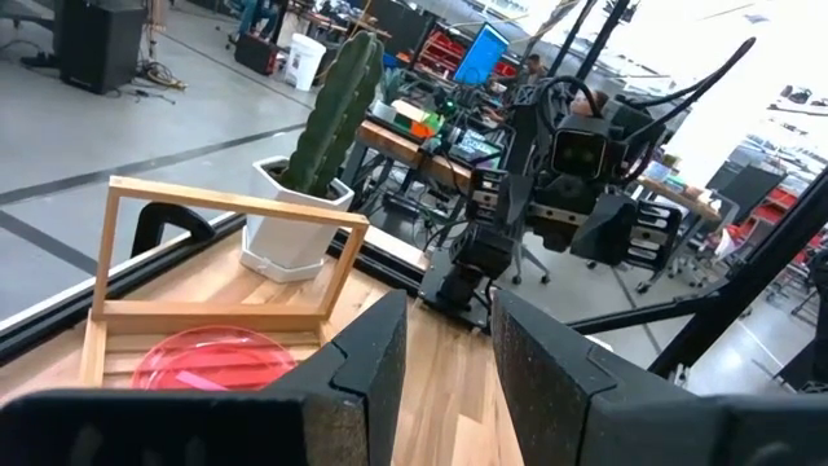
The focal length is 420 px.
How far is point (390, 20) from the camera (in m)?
4.728
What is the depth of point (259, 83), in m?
5.104
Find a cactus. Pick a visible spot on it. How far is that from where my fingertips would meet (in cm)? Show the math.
Where the fingertips would meet: at (455, 309), depth ≈ 11.0 cm
Cactus: at (355, 73), depth ≈ 53.6 cm
Forward = object depth - fingertip depth = 53.6 - 11.0 = 42.6 cm
Right of the fingertips ≈ -8.9 cm
Down from the fingertips ≈ -22.8 cm
Straight-line distance = √(forward² + right² + down²) = √(42.6² + (-8.9)² + (-22.8)²) = 49.1 cm
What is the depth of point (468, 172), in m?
1.782
